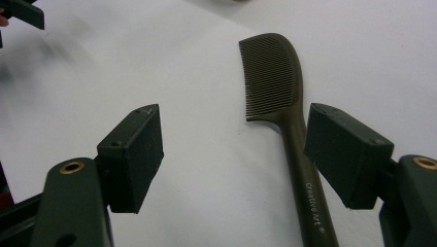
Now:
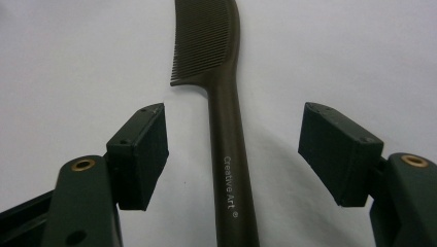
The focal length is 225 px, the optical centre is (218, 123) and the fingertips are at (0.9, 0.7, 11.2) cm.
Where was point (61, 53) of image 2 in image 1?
[144, 89]
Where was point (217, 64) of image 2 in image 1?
[287, 104]
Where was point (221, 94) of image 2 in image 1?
[294, 131]
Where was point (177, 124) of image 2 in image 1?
[254, 153]
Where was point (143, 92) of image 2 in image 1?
[221, 125]
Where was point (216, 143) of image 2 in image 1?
[295, 172]
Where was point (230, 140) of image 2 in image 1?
[308, 170]
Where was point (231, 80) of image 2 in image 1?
[301, 119]
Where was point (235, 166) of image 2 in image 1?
[315, 190]
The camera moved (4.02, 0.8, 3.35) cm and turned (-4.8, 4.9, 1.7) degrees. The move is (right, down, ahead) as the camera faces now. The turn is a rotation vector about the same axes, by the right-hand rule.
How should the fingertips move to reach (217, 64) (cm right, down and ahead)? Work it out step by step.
In image 1: (287, 104)
Lens distortion: small
With the camera's turn undone = (287, 104) rotated by (4.8, -4.9, -1.7) degrees = (266, 84)
Parallax in x = 266 - 217 = 49 px
Pixels from centre = 266 - 218 = 48 px
Depth = (focal length * move right - pixels from centre * move ahead) / parallax = (225 * 4.02 - 48 * 3.35) / 49 = (904.5 - 160.8) / 49 = 743.7 / 49 = 15.2 cm
Right of the camera = (x - centre x) * depth / focal length = (217 - 218) * 15.2 / 225 = -0.1 cm
Down from the camera = (y - centre y) * depth / focal length = (64 - 123) * 15.2 / 225 = -4.0 cm
Offset = (right, down, depth) - fingertips = (-0.1, -4.0, 15.2) - (0.9, 0.7, 11.2) = (-1.0, -4.7, 4.0) cm
Between the fingers? no
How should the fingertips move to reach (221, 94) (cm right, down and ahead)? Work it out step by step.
In image 1: (294, 131)
Lens distortion: small
With the camera's turn undone = (294, 131) rotated by (4.8, -4.9, -1.7) degrees = (273, 110)
Parallax in x = 273 - 221 = 52 px
Pixels from centre = 273 - 218 = 55 px
Depth = (focal length * move right - pixels from centre * move ahead) / parallax = (225 * 4.02 - 55 * 3.35) / 52 = (904.5 - 184.25) / 52 = 720.25 / 52 = 13.9 cm
Right of the camera = (x - centre x) * depth / focal length = (221 - 218) * 13.9 / 225 = 0.2 cm
Down from the camera = (y - centre y) * depth / focal length = (94 - 123) * 13.9 / 225 = -1.8 cm
Offset = (right, down, depth) - fingertips = (0.2, -1.8, 13.9) - (0.9, 0.7, 11.2) = (-0.7, -2.5, 2.7) cm
Between the fingers? no
